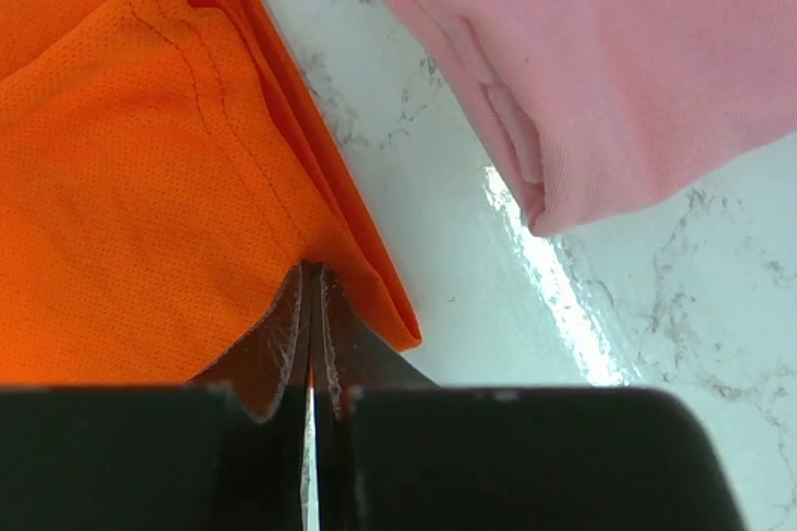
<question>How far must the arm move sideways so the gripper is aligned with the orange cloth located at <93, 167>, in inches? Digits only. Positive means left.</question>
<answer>2.3</answer>
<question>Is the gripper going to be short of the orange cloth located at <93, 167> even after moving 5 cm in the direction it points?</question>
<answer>no</answer>
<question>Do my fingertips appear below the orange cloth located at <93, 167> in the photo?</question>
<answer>yes</answer>
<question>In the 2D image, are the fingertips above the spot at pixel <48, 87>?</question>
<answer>no</answer>
